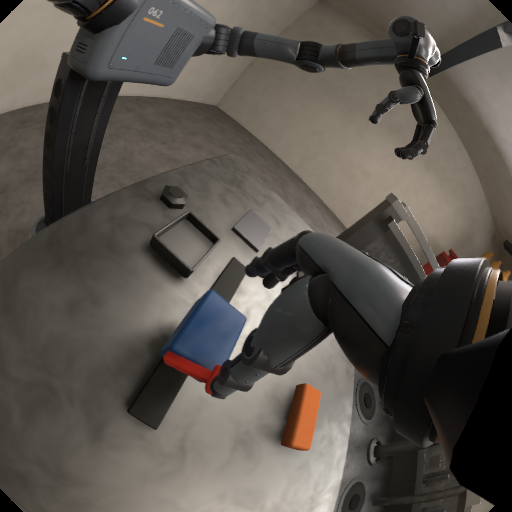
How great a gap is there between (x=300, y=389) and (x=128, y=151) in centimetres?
212.1

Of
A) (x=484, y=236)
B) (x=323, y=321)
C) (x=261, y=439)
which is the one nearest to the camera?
(x=323, y=321)

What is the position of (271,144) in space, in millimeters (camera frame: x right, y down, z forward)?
(383, -2758, 4648)

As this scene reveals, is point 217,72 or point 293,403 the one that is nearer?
point 293,403

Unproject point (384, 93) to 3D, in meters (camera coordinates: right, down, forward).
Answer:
(2.935, -3.712, 3.083)

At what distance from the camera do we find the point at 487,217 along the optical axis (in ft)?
10.854

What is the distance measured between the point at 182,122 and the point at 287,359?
11.181 feet

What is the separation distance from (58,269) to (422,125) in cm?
59.9

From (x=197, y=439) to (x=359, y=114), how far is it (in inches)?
214.47

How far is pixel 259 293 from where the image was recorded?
405mm

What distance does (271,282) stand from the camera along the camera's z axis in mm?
213

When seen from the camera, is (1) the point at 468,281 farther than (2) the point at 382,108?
No

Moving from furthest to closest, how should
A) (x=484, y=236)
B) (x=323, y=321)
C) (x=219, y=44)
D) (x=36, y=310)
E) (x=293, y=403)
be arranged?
(x=484, y=236) > (x=219, y=44) > (x=293, y=403) > (x=36, y=310) > (x=323, y=321)

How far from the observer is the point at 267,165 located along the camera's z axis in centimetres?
372.7

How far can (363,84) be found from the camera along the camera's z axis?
314.7 centimetres

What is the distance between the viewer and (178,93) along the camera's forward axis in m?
2.941

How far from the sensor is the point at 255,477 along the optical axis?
175 millimetres

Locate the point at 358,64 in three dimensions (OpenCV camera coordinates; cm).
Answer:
(24.9, -46.5, 30.9)

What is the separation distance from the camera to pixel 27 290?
0.137 m

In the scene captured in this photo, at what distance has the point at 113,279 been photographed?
23.2 cm

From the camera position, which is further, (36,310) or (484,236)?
(484,236)

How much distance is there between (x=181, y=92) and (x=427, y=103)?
4386mm

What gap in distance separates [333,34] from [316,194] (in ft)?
14.102
